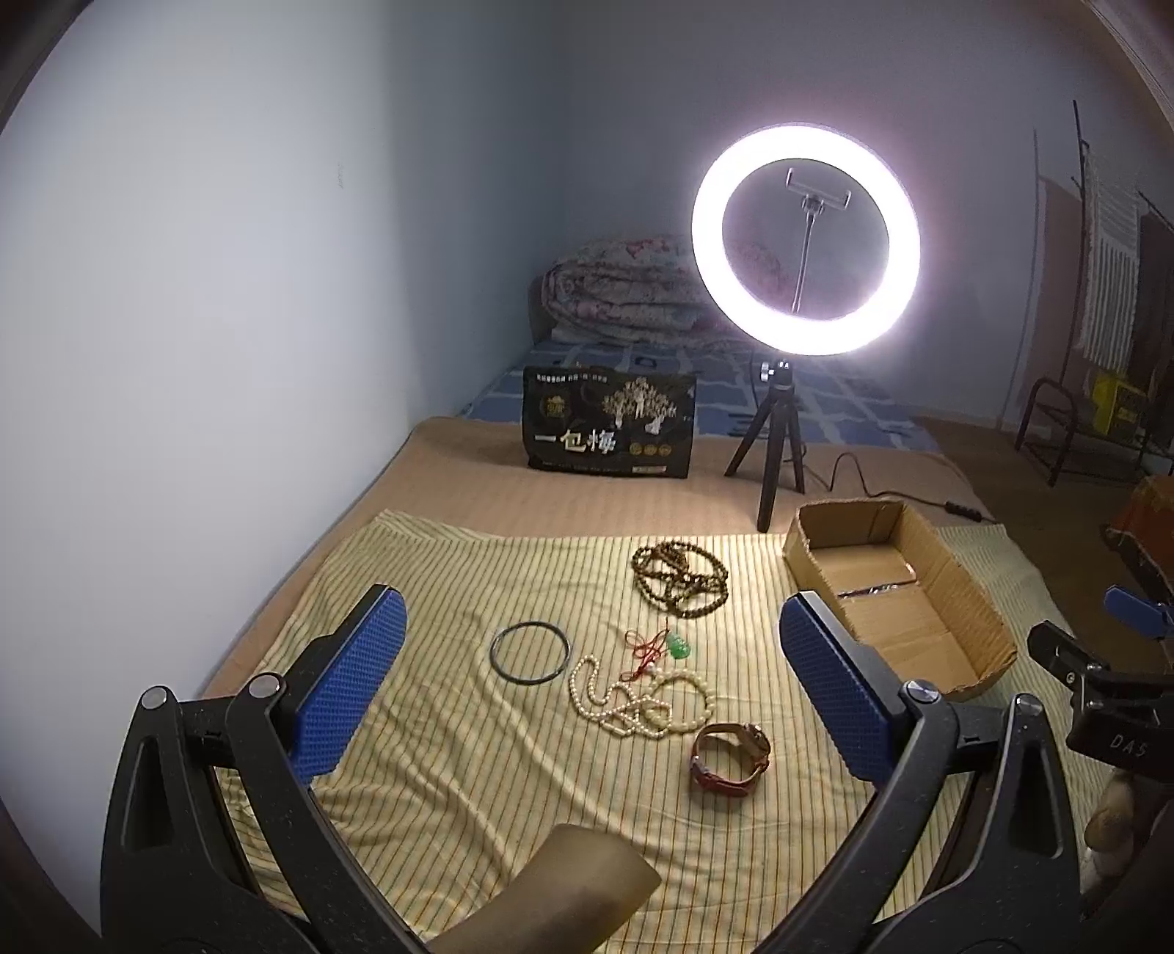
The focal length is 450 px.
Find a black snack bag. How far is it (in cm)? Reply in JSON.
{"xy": [610, 423], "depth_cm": 61.4}
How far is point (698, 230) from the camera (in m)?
0.445
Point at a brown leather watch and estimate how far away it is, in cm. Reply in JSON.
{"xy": [731, 756], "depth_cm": 27.9}
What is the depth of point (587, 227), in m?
1.446
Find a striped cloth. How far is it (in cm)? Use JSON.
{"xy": [441, 734], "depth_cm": 29.9}
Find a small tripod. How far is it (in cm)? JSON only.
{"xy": [779, 410], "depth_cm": 51.3}
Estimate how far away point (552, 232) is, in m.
1.341
